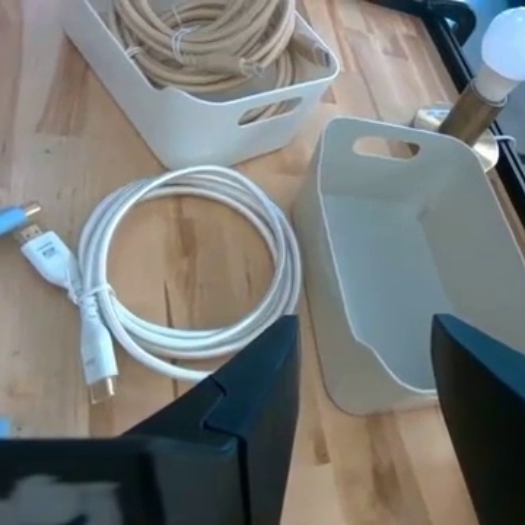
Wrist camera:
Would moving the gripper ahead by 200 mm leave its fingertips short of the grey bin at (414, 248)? yes
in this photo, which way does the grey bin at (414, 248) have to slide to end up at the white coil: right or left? left
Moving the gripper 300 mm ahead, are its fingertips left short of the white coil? no
